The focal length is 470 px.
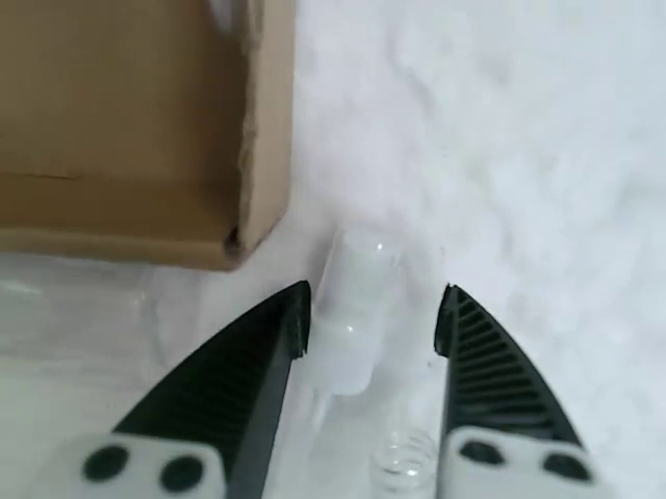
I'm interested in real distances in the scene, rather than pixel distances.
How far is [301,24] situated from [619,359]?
134mm

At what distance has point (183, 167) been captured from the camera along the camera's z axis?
0.137m

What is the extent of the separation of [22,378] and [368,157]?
5.27 inches

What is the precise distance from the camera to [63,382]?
0.154 m

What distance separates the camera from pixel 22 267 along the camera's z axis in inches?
5.70

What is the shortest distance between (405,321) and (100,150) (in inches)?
4.07

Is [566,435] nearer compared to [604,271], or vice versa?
[566,435]

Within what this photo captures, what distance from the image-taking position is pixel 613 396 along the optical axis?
144mm

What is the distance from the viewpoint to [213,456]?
0.074m

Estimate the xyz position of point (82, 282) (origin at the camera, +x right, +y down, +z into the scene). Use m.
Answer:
(-0.080, 0.010, 0.146)

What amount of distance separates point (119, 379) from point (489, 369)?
118 millimetres

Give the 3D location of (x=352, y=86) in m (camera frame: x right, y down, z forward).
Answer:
(0.003, -0.045, 0.130)

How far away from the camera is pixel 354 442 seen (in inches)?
5.99

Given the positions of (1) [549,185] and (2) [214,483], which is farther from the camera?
(1) [549,185]

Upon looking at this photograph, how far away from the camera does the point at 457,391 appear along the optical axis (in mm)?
94

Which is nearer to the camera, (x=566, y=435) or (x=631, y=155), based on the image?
(x=566, y=435)

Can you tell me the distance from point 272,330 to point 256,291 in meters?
0.030

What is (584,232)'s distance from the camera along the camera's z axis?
0.438 feet

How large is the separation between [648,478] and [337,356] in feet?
0.350

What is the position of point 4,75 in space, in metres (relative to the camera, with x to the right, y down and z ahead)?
(-0.097, -0.050, 0.134)

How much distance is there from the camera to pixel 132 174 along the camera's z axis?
0.454ft
